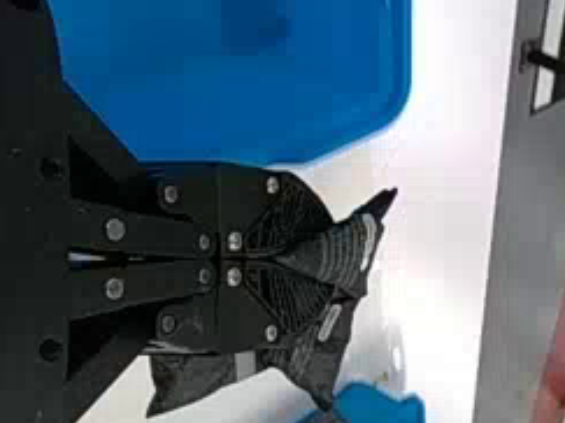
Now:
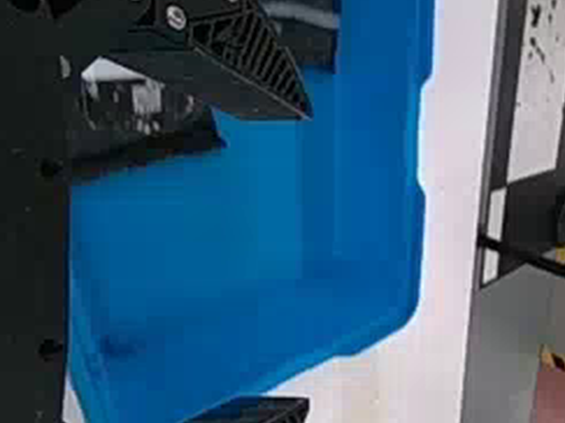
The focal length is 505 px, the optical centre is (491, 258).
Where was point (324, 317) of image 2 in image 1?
[258, 104]
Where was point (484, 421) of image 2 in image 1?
[528, 255]
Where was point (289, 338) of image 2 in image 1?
[196, 132]
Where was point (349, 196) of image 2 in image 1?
out of view
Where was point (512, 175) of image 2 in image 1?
out of view
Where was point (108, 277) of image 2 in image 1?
out of view
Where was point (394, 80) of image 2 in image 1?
out of view
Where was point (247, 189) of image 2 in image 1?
out of view
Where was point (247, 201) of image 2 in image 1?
out of view
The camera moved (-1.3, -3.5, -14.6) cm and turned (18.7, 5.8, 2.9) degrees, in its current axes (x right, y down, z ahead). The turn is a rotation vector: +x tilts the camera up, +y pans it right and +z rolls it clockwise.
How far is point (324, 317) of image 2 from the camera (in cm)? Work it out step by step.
Same point in image 1: (258, 104)
Lens distortion: small
With the camera's turn undone = (258, 104) rotated by (-18.7, -5.8, -2.9) degrees = (200, 283)
Shift in x = 200 − 324 = -124 px
Pixels from centre = 200 − 491 = -291 px
Depth = (focal length × move right − pixels from centre × move ahead) ÷ shift = (505 × (-1.3) − (-291) × (-14.6)) ÷ (-124) = (-656.5 − 4248.6) ÷ (-124) = -4905.1 ÷ (-124) = 39.6 cm
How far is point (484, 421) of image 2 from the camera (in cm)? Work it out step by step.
Same point in image 1: (528, 255)
Lens distortion: small
With the camera's turn undone = (528, 255) rotated by (-18.7, -5.8, -2.9) degrees = (481, 425)
Shift in y = 425 − 421 = 4 px, too small to triangulate
Estimated depth ≈ 268.7 cm
